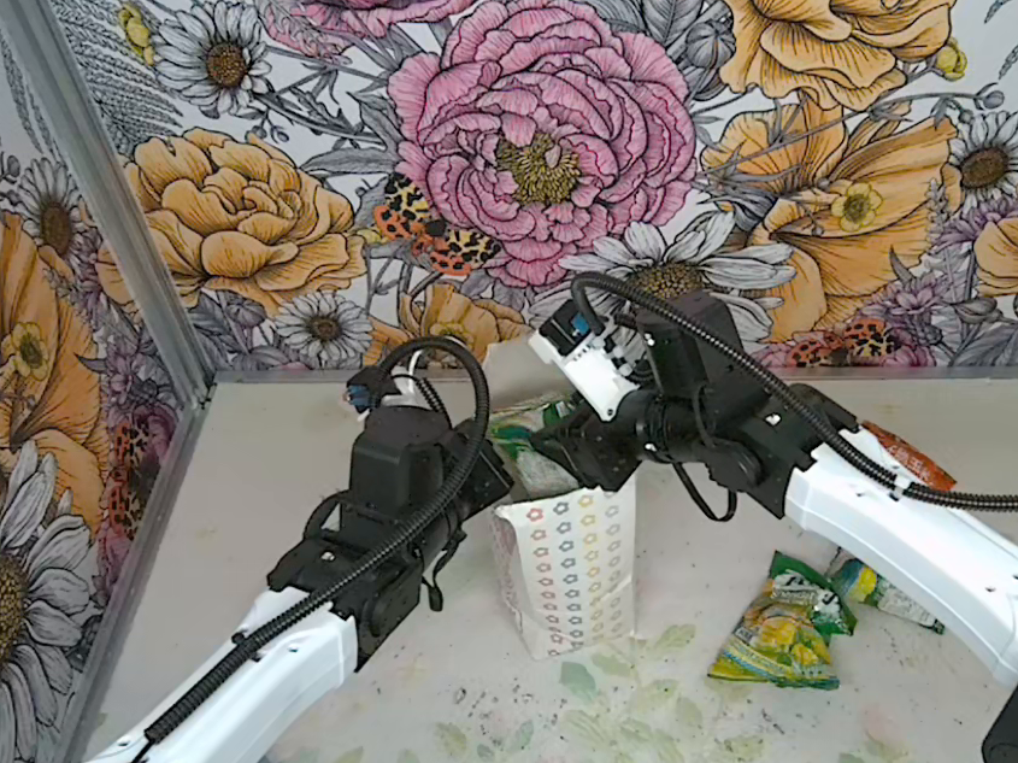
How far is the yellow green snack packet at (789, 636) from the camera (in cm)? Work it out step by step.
Opposite edges: (744, 610), (834, 663)
Physical size ≈ 10.7 cm
Size in the image = √((834 − 744)² + (663 − 610)²) = 104 px
Focal length ≈ 920 px
Distance from the camera = focal length × physical size / size in the image = 920 × 10.7 / 104 = 94.7 cm
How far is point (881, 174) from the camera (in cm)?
104.9
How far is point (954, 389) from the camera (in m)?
1.255
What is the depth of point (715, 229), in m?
1.105
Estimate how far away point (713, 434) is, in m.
0.639
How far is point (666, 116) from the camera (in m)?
0.995
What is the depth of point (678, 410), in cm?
68.6
